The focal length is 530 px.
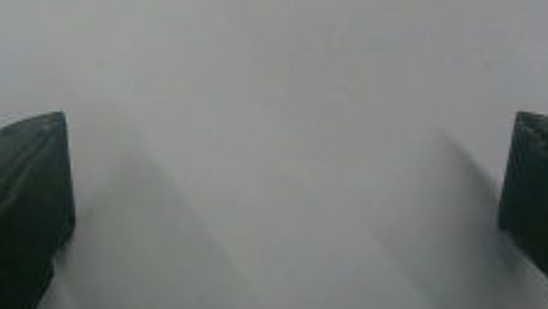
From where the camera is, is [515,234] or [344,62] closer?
[515,234]

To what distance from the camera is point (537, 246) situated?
0.286ft

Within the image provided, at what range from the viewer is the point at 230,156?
0.379ft

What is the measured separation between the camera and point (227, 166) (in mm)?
115

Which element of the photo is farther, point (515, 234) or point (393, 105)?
point (393, 105)

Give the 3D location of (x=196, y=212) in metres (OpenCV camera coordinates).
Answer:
(-0.016, 0.012, 0.111)

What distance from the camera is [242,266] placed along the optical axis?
0.354 ft

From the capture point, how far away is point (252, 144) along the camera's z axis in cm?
11.7

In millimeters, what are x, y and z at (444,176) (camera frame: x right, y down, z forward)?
(36, 4, 117)

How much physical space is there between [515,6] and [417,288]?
7.5 centimetres

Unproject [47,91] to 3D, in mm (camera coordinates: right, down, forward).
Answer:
(-52, -14, 118)

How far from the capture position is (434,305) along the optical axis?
108mm

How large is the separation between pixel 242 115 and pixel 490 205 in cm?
5.6

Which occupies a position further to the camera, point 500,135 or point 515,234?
point 500,135

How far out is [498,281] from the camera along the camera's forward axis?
111mm

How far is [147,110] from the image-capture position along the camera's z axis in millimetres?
118

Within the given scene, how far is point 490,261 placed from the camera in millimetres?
112

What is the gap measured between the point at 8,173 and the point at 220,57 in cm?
6.4

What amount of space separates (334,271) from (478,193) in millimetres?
36

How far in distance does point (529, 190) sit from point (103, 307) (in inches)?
3.12
